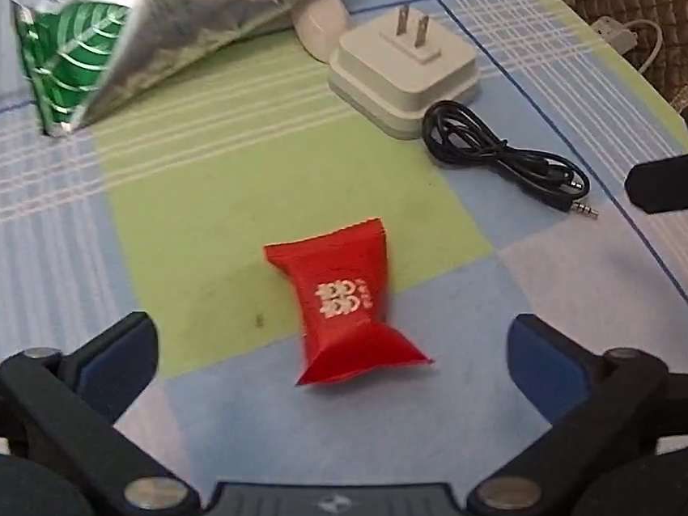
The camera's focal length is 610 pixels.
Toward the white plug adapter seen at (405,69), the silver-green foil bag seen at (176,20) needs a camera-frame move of 11.4 cm to the right, 2.7 cm down and 0.6 cm back.
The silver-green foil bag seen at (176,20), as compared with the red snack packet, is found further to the left in the image.
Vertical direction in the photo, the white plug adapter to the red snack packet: down.
